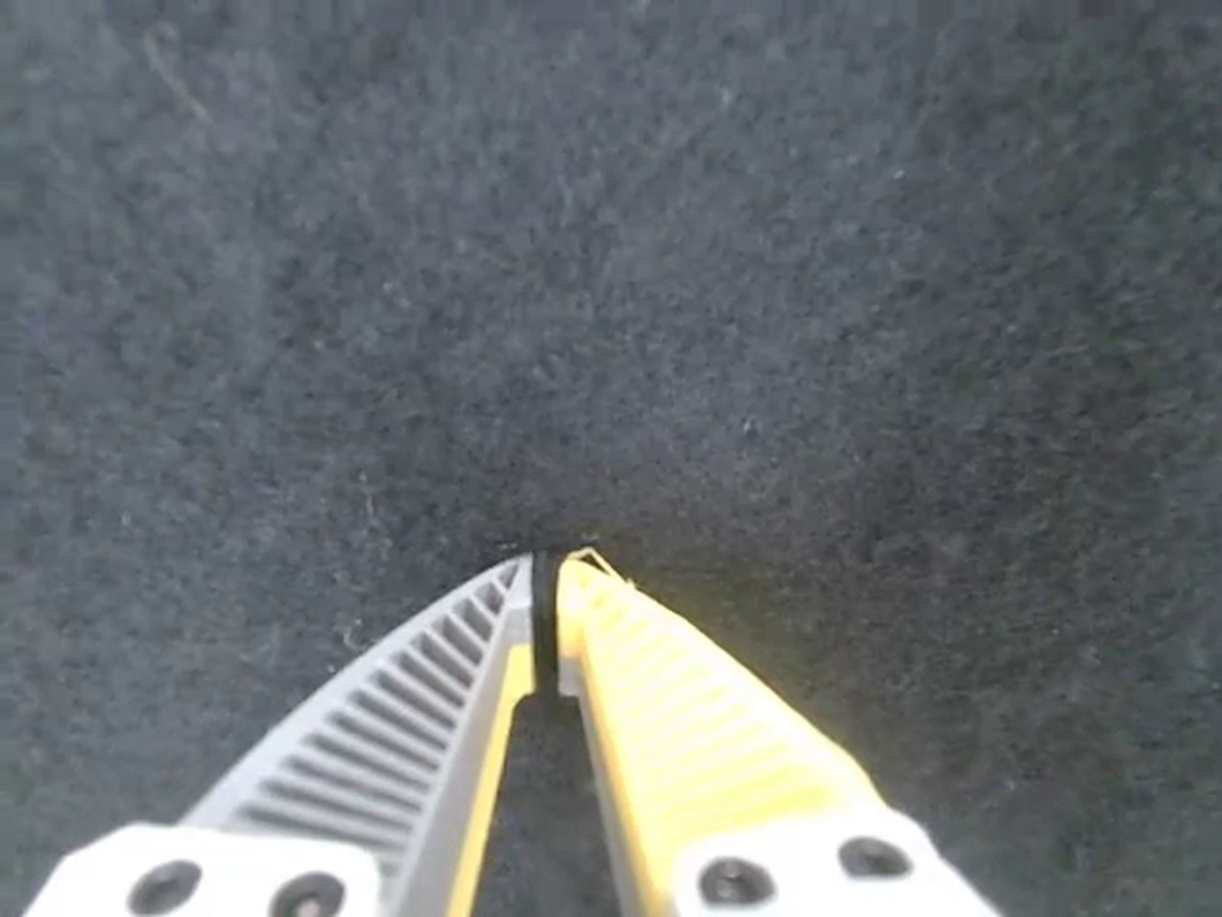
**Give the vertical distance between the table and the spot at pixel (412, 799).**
1.5 in

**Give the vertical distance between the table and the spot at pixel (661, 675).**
0.9 in

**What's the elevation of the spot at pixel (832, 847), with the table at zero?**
1.9 in

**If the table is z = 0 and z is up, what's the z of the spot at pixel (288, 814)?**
1.6 in

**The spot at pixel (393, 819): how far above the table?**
1.6 in

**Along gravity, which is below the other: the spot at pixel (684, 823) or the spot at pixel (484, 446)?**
the spot at pixel (484, 446)

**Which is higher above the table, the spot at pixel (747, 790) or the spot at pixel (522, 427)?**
the spot at pixel (747, 790)

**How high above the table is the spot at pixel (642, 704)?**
1.0 in

